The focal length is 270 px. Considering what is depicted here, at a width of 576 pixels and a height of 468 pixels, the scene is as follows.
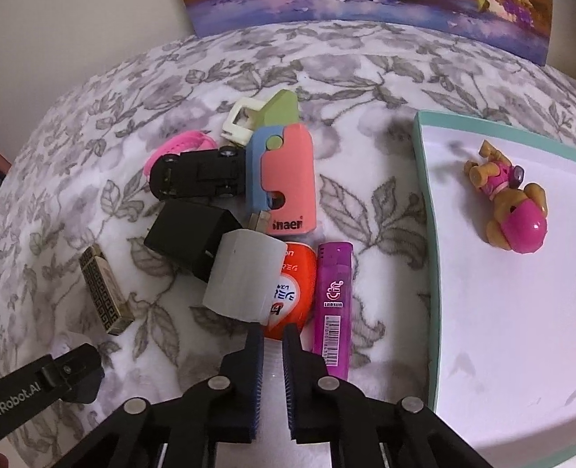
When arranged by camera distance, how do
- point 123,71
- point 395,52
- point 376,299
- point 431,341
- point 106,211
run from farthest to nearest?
point 123,71 > point 395,52 > point 106,211 > point 376,299 > point 431,341

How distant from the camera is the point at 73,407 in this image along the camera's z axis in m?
0.137

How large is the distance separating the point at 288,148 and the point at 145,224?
0.129 metres

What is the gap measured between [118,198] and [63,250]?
3.42 inches

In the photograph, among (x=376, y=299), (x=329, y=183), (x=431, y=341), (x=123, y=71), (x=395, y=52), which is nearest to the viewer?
(x=431, y=341)

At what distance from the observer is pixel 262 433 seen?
122 mm

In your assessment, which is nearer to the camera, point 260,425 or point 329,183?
point 260,425

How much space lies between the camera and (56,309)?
0.181 meters

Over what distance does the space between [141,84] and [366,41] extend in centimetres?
32.3

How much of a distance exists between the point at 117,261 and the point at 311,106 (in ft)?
0.690

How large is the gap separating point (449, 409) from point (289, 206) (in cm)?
15.0

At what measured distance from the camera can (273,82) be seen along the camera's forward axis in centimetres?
24.5

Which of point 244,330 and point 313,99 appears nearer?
point 244,330

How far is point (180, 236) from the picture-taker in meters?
0.152

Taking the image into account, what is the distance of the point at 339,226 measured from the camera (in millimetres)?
169

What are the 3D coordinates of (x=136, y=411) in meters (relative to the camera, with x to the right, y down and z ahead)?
(-0.042, 0.049, 0.055)

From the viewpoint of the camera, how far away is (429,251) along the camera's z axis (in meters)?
0.145

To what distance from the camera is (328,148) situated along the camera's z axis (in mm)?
197

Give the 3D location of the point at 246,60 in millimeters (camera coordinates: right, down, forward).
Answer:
(-47, -217, 285)

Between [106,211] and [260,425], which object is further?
[106,211]

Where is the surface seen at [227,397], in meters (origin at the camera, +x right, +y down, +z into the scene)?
(-0.018, 0.049, 0.070)

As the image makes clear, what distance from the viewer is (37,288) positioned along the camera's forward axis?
7.76 inches

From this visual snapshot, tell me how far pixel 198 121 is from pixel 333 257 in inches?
7.60
